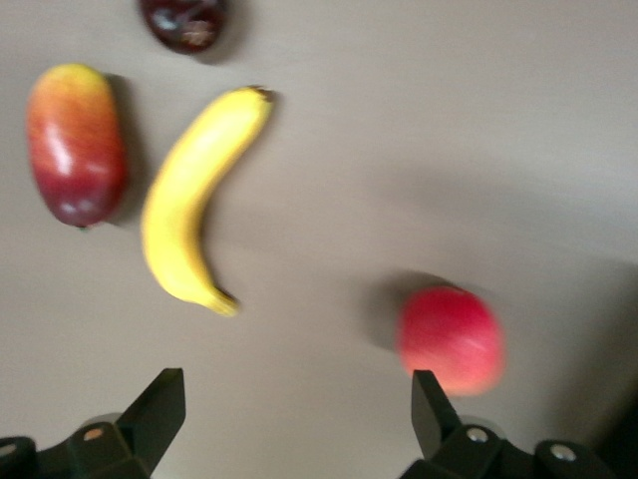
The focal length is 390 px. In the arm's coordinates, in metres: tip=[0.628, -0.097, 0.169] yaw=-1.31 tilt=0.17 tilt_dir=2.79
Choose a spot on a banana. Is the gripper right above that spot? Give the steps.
Banana: pixel (193, 198)
Spot straight below the gripper: (330, 270)
Error right in the picture ~ -0.100 m
Error up in the picture ~ 0.067 m
Picture right, in the arm's axes = (cos(yaw), sin(yaw)) = (cos(-1.31), sin(-1.31)) = (0.258, -0.966)
Picture up, in the arm's axes = (-sin(yaw), cos(yaw)) = (0.966, 0.258)
Move = error right * picture right + error up * picture up = -0.100 * (0.258, -0.966) + 0.067 * (0.966, 0.258) = (0.039, 0.114) m
New position = tip + move = (0.628, -0.097) + (0.039, 0.114) = (0.667, 0.017) m
Distance to move = sqrt(0.039**2 + 0.114**2) = 0.120 m
Lined up (within 0.02 m)? 0.120 >= 0.02, so no
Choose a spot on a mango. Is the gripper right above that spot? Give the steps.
Mango: pixel (74, 144)
Spot straight below the gripper: (330, 270)
Error right in the picture ~ -0.178 m
Error up in the picture ~ 0.109 m
Picture right, in the arm's axes = (cos(yaw), sin(yaw)) = (cos(-1.31), sin(-1.31)) = (0.258, -0.966)
Picture up, in the arm's axes = (-sin(yaw), cos(yaw)) = (0.966, 0.258)
Move = error right * picture right + error up * picture up = -0.178 * (0.258, -0.966) + 0.109 * (0.966, 0.258) = (0.059, 0.200) m
New position = tip + move = (0.628, -0.097) + (0.059, 0.200) = (0.687, 0.103) m
Distance to move = sqrt(0.059**2 + 0.200**2) = 0.209 m
Lined up (within 0.02 m)? 0.209 >= 0.02, so no
